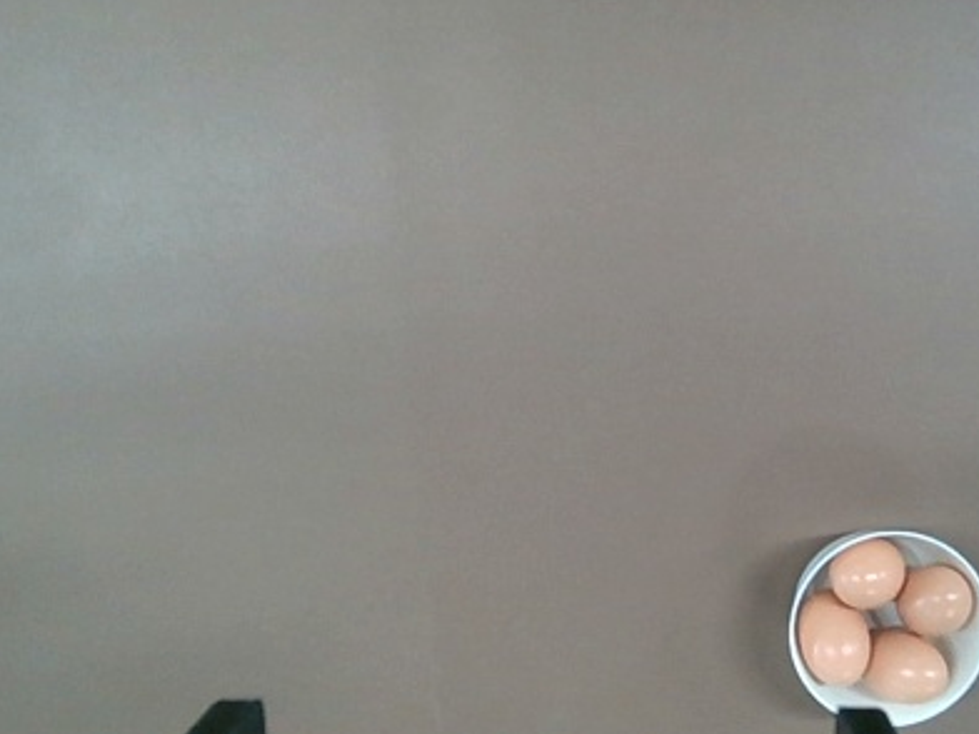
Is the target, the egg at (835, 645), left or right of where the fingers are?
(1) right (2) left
1

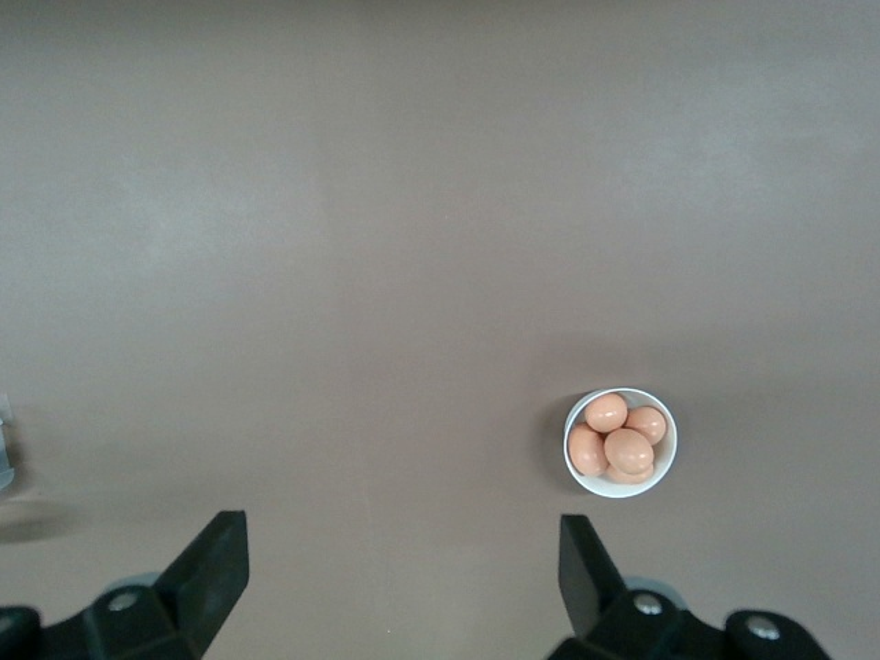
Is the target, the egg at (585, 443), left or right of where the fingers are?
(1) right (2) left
1

